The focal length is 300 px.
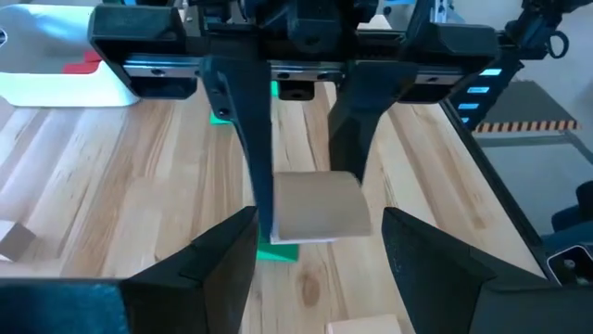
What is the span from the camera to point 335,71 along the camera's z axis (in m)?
0.15

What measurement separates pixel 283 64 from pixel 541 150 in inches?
81.59

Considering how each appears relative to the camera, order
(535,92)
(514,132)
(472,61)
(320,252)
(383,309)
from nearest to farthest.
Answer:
(472,61)
(383,309)
(320,252)
(514,132)
(535,92)

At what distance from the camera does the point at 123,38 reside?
11.7 cm

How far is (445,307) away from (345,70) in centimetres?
11.1

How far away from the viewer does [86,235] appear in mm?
307

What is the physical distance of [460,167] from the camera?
0.40 m

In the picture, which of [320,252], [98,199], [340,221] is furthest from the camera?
[98,199]

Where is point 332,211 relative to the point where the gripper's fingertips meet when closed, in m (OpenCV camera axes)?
(0.003, -0.002, 0.011)

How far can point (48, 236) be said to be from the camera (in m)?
0.30

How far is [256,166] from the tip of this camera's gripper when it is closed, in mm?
39

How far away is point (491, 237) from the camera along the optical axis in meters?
0.34

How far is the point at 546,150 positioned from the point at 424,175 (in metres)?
1.80

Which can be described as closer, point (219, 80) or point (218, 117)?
point (219, 80)

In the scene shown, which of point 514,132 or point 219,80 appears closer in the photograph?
point 219,80

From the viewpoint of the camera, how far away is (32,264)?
0.28 metres

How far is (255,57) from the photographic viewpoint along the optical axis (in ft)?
0.41

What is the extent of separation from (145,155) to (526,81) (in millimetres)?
2633

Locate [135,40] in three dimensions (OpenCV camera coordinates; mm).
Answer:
(-65, -51, 118)

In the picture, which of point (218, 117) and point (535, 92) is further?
point (535, 92)

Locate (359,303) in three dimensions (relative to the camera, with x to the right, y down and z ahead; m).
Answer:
(0.057, 0.127, 0.283)

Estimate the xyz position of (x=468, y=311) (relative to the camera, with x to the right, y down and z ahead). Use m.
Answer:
(0.037, 0.031, 0.064)

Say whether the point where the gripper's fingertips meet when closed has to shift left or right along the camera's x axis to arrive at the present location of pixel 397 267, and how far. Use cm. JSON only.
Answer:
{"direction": "right", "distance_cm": 2.2}

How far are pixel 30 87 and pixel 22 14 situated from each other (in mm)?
143

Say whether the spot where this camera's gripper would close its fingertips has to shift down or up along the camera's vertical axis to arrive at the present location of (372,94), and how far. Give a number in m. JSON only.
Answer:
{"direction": "up", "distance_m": 0.053}

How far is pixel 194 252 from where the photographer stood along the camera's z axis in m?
0.07

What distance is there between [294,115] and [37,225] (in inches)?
12.94
